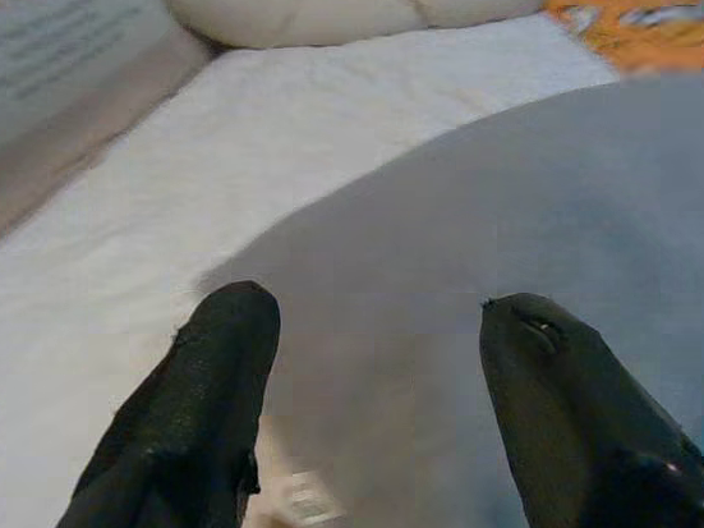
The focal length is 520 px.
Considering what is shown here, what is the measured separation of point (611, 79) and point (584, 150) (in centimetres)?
56.3

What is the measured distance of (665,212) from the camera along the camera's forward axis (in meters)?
0.203

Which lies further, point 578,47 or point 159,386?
point 578,47

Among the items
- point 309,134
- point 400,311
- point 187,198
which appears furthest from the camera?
point 309,134

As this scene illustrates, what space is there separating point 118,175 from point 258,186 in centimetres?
20.1

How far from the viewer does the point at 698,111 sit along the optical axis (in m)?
0.250

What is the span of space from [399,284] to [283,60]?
2.818ft

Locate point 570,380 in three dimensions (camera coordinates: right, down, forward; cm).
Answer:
(3.0, 1.6, 7.1)

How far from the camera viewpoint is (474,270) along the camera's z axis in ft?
0.605

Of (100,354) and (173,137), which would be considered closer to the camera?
(100,354)

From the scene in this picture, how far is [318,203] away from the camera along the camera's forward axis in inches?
10.89

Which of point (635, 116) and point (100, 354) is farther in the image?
point (100, 354)

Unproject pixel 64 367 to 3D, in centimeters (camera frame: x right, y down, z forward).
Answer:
(-21.1, 7.6, 37.3)

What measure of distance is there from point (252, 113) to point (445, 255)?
628 millimetres

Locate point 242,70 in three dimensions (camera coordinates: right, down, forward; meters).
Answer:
(-0.197, -0.345, 0.929)

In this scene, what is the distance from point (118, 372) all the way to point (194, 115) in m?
0.524

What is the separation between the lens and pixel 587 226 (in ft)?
0.642

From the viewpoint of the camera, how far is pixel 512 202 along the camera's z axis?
20.7 cm

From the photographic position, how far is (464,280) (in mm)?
182

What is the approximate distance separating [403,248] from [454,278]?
0.097ft

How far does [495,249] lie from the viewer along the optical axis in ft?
0.620

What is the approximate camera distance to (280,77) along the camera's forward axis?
87.4 centimetres

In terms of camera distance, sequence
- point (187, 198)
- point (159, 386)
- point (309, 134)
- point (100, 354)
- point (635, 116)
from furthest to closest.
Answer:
1. point (309, 134)
2. point (187, 198)
3. point (100, 354)
4. point (635, 116)
5. point (159, 386)
